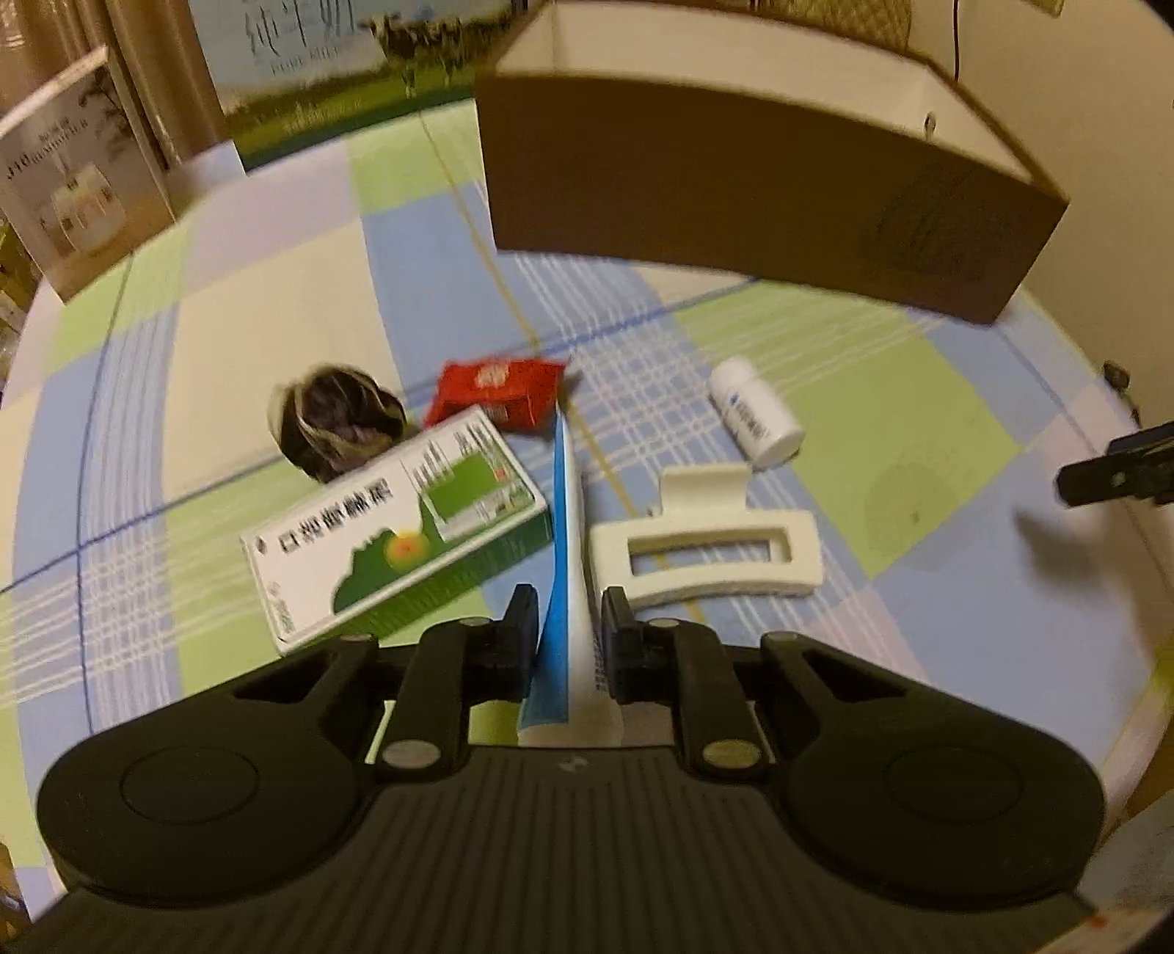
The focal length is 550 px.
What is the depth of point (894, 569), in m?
0.211
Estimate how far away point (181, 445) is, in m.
0.245
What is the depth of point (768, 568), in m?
0.185
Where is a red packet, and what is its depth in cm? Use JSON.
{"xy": [515, 392], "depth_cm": 22.9}
